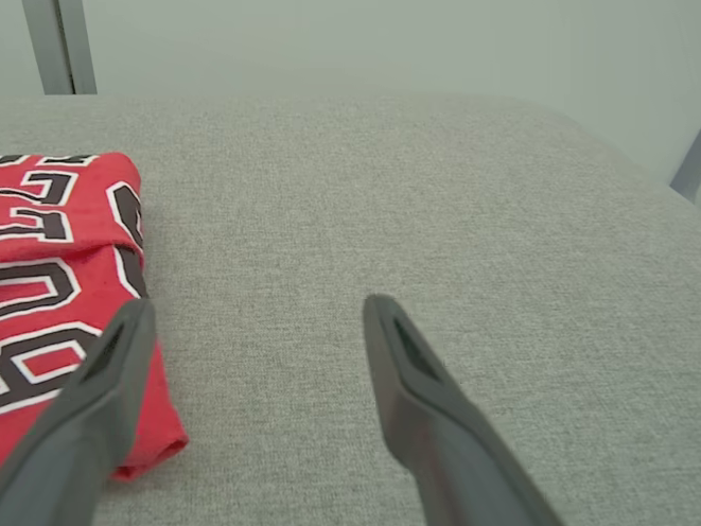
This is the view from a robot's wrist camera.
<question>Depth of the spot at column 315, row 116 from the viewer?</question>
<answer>approx. 41.4 cm</answer>
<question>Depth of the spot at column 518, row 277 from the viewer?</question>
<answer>approx. 28.2 cm</answer>
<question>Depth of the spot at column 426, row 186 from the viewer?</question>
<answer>approx. 34.1 cm</answer>
